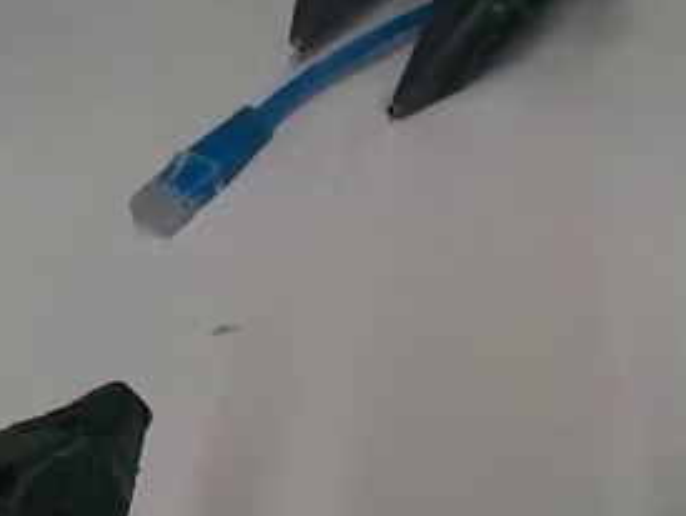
Q: Looking at this photo, what's the depth of the spot at pixel <484, 171>? (Unit: mm) A rough figure will do. Write numbers in words.
A: Two hundred thirty-four millimetres.
Q: How far is the plug seen at <174, 191> from where the picture was taken? (Unit: mm) A rough figure will do. Write numbers in words.
A: Two hundred forty-six millimetres.
Q: What distance separates the spot at pixel <594, 28> from the camera? (Unit: mm) A rough figure will do. Write numbers in words.
A: Two hundred sixty-four millimetres.
Q: What's the spatial distance between the spot at pixel <204, 68> and the plug seen at <174, 191>? (Unit: mm) A rough figure will do. Write numbers in words.
A: Fifty millimetres.
Q: Which is further into the scene, the spot at pixel <204, 68> or the spot at pixel <657, 209>?
A: The spot at pixel <204, 68>.
Q: Camera-to-spot at pixel <454, 336> range? (Unit: mm) A rough figure will do. Write numbers in words.
A: Two hundred three millimetres.
